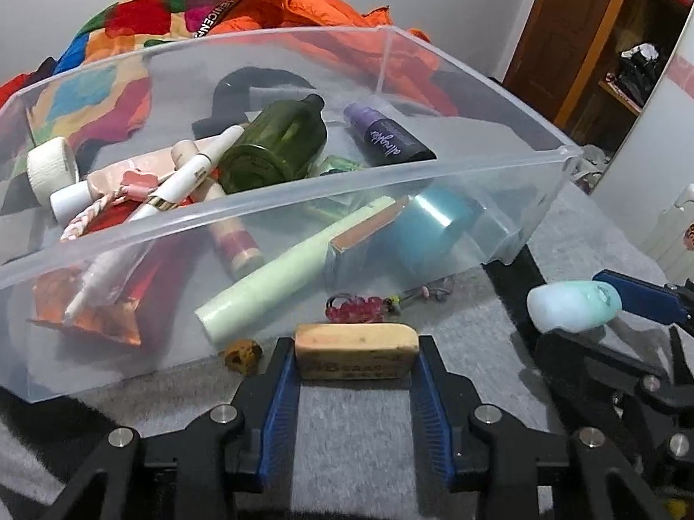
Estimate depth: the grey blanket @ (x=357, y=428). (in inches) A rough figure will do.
4
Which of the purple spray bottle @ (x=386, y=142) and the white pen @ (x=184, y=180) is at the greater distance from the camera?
purple spray bottle
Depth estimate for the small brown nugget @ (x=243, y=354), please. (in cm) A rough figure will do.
11
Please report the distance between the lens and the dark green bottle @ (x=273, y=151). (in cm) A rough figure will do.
15
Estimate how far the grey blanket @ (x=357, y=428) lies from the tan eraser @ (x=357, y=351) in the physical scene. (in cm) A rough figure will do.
3
